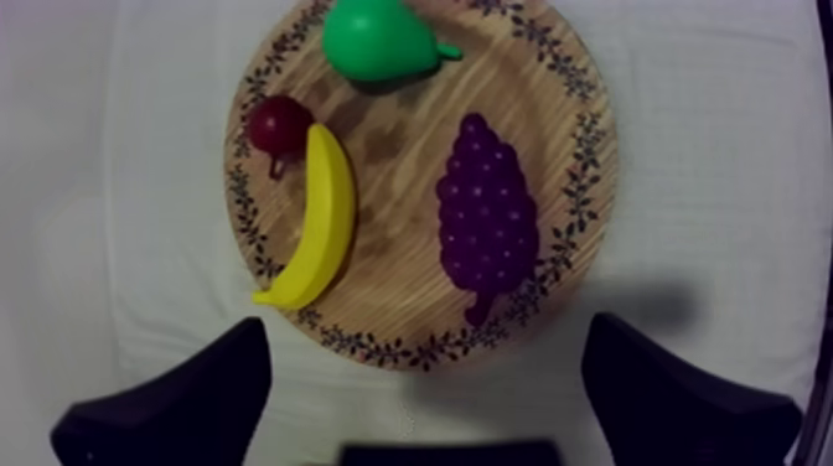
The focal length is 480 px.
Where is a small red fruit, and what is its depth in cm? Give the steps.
Pixel: (279, 125)
Edges: (265, 151), (296, 102)
Size in the image = √((296 − 265)² + (151 − 102)²) = 58 px
Physical size ≈ 4.6 cm
Distance = focal length × physical size / size in the image = 480 × 4.6 / 58 = 38.1 cm
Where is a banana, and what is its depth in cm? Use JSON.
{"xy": [320, 216], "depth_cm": 35.3}
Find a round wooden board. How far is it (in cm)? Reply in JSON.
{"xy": [397, 162], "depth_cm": 36.9}
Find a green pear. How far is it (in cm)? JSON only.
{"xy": [376, 37], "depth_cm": 30.8}
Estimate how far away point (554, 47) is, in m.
0.31
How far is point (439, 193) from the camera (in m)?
0.32
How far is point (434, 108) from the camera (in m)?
0.35
